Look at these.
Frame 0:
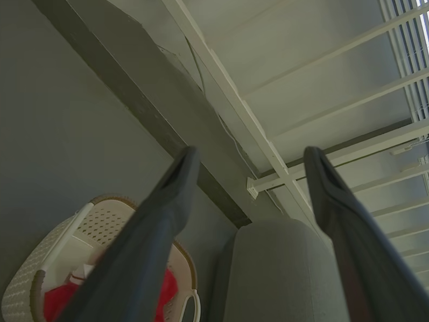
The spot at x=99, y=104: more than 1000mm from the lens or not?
no
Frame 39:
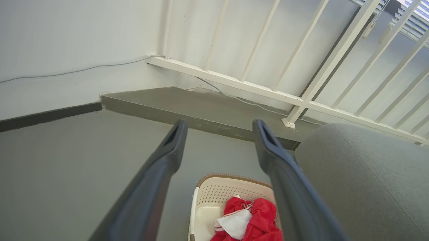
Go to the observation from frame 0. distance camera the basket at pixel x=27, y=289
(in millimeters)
approximately 348mm
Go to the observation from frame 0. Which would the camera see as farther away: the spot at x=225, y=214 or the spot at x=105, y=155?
the spot at x=225, y=214
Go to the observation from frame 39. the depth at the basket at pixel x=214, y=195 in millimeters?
approximately 544mm
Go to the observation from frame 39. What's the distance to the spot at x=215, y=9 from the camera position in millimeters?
approximately 829mm
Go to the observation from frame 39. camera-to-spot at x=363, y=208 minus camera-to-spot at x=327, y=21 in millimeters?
approximately -421mm
